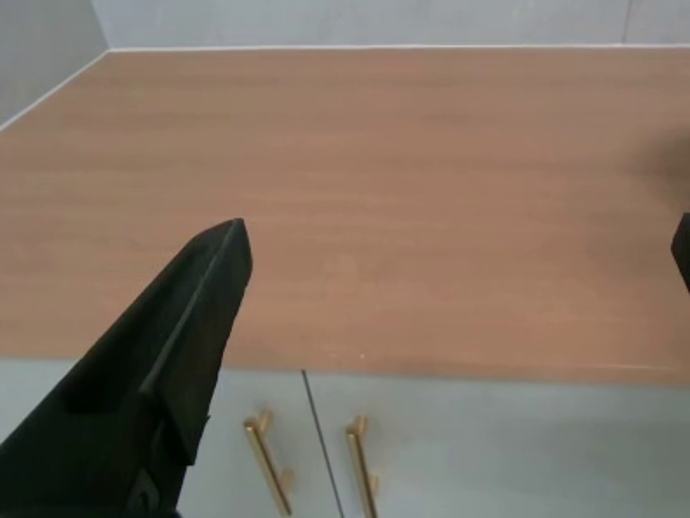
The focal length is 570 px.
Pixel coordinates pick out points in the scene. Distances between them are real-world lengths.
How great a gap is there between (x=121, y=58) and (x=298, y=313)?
2.263 feet

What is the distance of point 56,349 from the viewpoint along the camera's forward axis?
0.44m

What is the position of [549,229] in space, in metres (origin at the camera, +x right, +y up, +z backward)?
(0.182, 0.027, -0.479)

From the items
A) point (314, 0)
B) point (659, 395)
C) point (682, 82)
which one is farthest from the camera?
point (314, 0)

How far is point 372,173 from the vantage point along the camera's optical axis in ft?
1.91

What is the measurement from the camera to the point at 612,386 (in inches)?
15.17

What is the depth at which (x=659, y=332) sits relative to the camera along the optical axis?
373mm

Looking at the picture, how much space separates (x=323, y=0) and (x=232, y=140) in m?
0.32

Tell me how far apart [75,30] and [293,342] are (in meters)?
0.72

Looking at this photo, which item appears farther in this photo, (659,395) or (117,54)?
(117,54)

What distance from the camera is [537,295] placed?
1.368ft

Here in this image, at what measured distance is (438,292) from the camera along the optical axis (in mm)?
431

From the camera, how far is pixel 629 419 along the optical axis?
1.355 ft

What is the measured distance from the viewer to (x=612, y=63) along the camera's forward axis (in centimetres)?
75.9

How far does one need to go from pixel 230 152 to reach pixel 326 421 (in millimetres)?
324

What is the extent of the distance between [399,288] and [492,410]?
11.9 cm

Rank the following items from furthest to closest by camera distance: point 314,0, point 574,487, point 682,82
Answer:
point 314,0 > point 682,82 > point 574,487

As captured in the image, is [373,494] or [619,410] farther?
[373,494]

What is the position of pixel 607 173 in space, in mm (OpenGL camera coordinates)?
(267, 87, -541)

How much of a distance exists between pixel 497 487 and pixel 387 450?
0.387 feet

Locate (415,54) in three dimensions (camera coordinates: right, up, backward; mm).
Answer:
(109, 309, -844)

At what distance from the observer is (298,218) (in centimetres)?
52.9

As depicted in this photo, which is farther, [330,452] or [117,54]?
[117,54]
